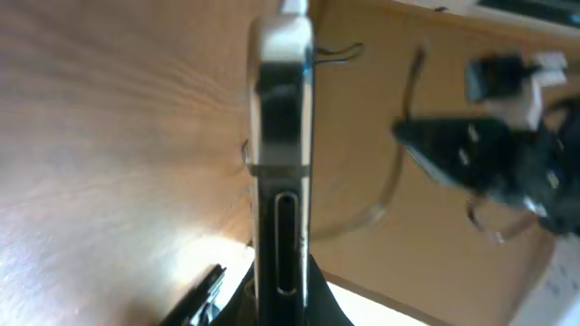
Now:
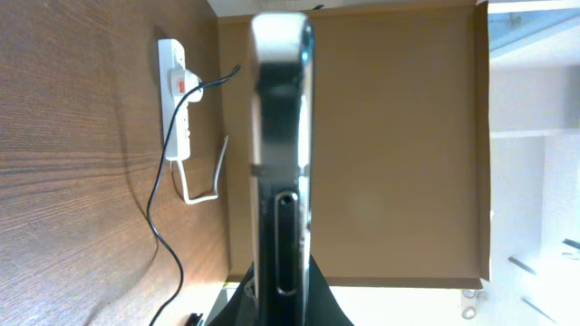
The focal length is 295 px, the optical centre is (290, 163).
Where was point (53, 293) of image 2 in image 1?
[142, 201]
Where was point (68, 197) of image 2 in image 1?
[180, 115]
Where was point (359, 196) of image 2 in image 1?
[407, 214]
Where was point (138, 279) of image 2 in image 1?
[197, 215]
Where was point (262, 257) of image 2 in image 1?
on the gripper
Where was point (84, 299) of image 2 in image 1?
[159, 217]
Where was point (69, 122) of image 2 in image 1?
[205, 42]
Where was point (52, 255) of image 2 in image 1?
[152, 165]
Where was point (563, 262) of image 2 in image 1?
out of view
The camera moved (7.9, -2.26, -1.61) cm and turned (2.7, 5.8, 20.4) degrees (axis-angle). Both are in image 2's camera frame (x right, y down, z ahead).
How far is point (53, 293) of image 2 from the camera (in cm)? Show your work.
In image 1: (142, 201)
Lens distortion: small
Without the rotation = (142, 201) rotated by (-2.7, -5.8, -20.4) degrees = (128, 276)
Shift in x = 128 − 53 = 75 px
Pixels from centre = 128 − 290 = -162 px
Depth = (focal length × move right − pixels from centre × move ahead) / shift = (295 × 7.9 − (-162) × (-1.61)) / 75 = (2330.5 − 260.82) / 75 = 2069.68 / 75 = 27.6 cm
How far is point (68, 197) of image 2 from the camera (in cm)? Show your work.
In image 1: (180, 115)
Lens distortion: small
Without the rotation = (180, 115) rotated by (-2.7, -5.8, -20.4) degrees = (138, 175)
Shift in x = 138 − 68 = 70 px
Pixels from centre = 138 − 290 = -152 px
Depth = (focal length × move right − pixels from centre × move ahead) / shift = (295 × 7.9 − (-152) × (-1.61)) / 70 = (2330.5 − 244.72) / 70 = 2085.78 / 70 = 29.8 cm
